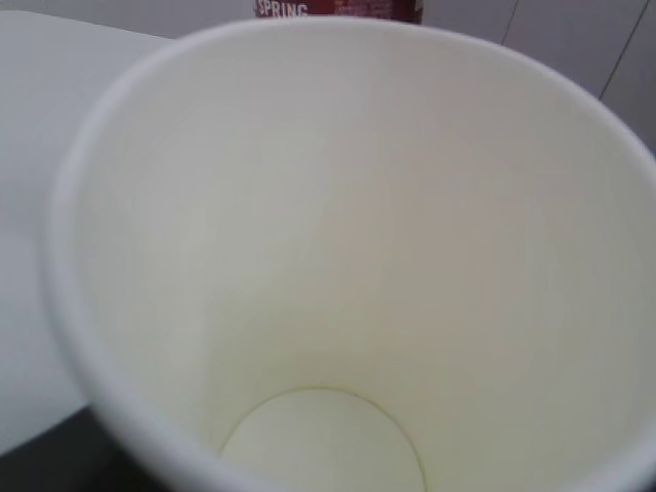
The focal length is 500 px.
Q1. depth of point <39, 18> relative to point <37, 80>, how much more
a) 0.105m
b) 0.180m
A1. a)

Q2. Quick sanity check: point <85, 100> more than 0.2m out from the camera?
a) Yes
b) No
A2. a)

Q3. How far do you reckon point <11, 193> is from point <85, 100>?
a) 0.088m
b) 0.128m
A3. b)

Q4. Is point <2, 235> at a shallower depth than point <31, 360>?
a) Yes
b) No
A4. b)

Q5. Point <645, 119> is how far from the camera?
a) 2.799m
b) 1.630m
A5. b)

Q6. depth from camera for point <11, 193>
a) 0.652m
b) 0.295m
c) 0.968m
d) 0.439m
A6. b)

